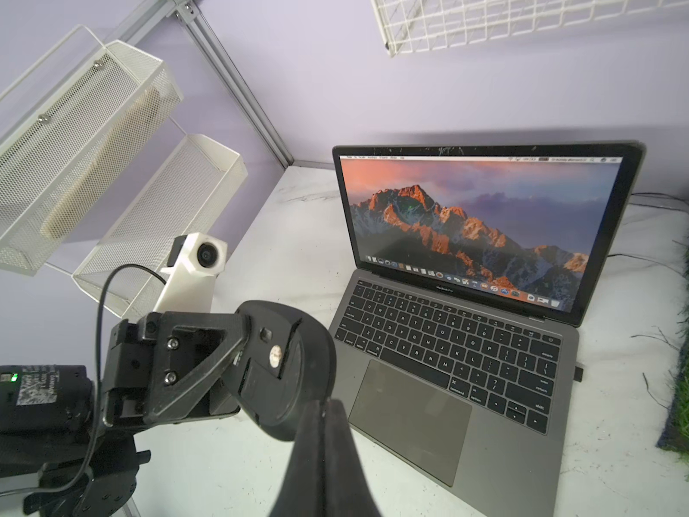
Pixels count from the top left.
Query: In the actual world, the spot at pixel [575, 145] is how far from the laptop at [413, 403]? Reply in plain English.
Result: I'd say 31.2 cm.
Query: The wireless mouse receiver at [578, 372] — depth? Reply in plain English.
Result: 34.7 cm.
Query: The laptop at [413, 403] and the spot at pixel [172, 457]: which one is nearer to the camera? Reply in plain English.
Result: The laptop at [413, 403] is nearer the lens.
Query: Compute the depth of the black oval mouse at [283, 358] in camera coordinates. Reply in plain English.
Result: Its depth is about 14.6 cm.
